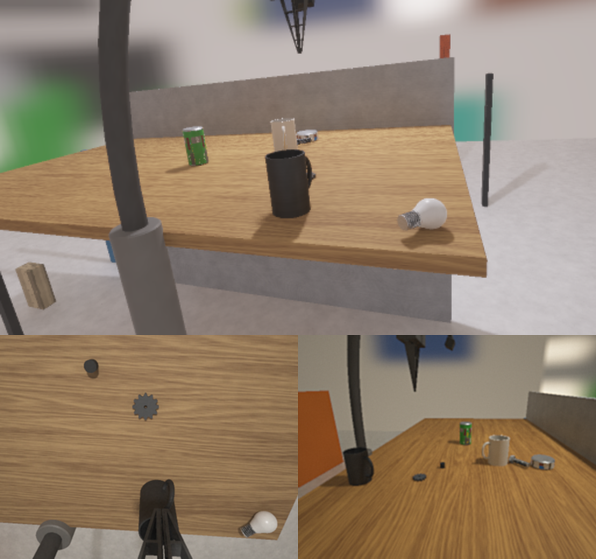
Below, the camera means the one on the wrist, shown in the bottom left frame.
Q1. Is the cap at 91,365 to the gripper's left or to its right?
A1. Looks like left.

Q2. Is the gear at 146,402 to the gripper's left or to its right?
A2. Looks like left.

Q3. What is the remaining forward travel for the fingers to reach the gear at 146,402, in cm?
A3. 29.3 cm forward.

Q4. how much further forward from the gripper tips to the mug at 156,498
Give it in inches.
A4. About 9.3 in.

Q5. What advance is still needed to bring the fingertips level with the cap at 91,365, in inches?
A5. 11.0 in along the approach axis.

